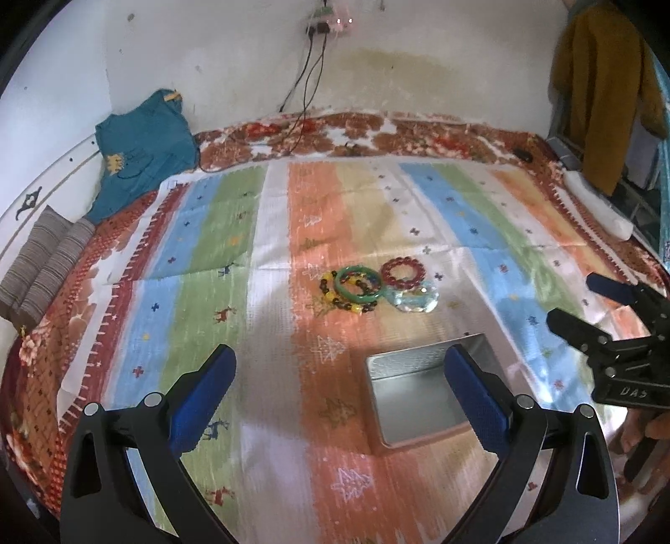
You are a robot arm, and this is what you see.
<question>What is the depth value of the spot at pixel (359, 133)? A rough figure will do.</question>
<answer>80 cm</answer>
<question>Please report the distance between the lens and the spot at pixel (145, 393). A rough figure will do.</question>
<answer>24 cm</answer>
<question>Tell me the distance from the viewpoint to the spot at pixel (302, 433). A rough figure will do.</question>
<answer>23 cm</answer>
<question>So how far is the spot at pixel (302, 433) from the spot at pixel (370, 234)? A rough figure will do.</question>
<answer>35 cm</answer>
